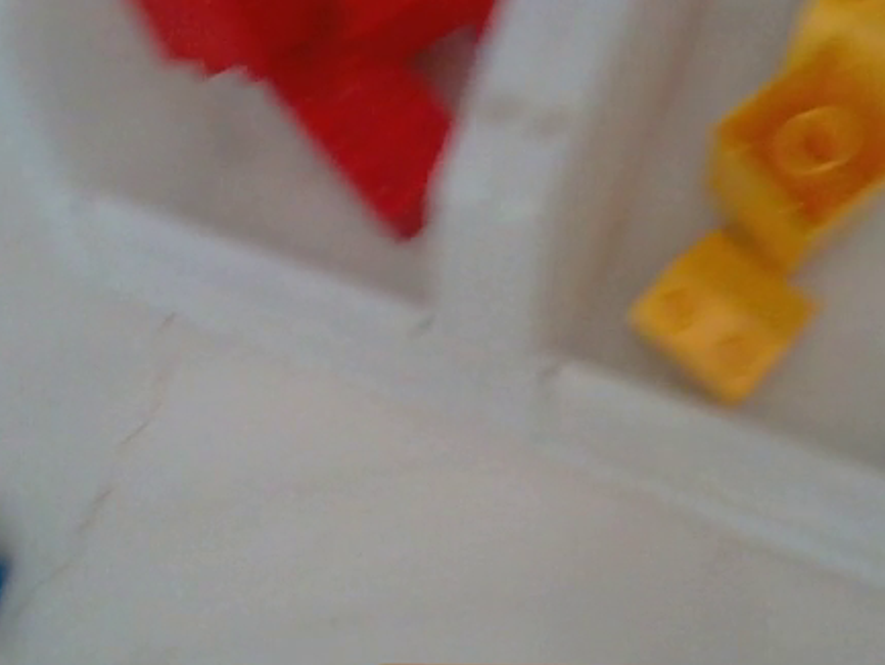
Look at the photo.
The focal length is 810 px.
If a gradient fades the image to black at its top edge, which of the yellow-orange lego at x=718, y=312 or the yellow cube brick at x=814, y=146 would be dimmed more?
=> The yellow cube brick
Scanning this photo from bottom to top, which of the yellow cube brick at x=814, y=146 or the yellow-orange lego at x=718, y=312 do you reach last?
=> The yellow cube brick
